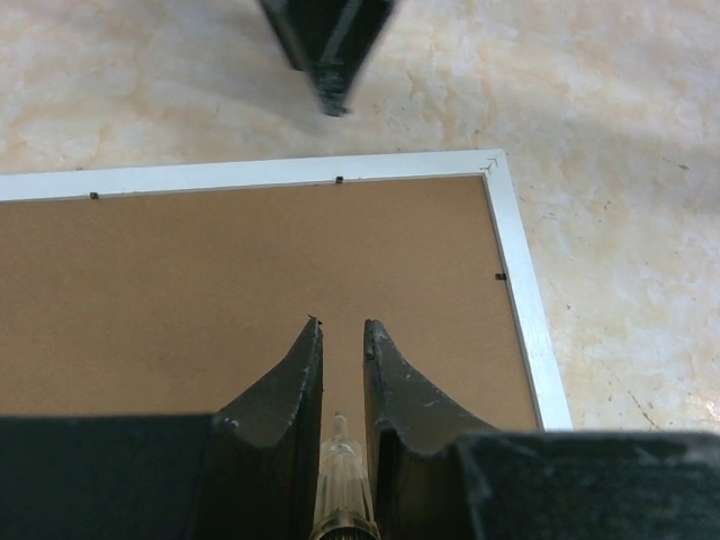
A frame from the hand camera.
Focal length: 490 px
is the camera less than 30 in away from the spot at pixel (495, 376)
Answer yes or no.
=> yes
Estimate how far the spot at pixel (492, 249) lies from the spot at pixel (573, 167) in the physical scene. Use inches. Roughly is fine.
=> about 4 in
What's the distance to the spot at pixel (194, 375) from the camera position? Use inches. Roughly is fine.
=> about 11 in
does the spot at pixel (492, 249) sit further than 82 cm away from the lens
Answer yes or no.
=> no
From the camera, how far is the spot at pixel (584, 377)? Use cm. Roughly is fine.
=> about 32 cm
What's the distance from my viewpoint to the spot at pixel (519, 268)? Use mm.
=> about 332 mm
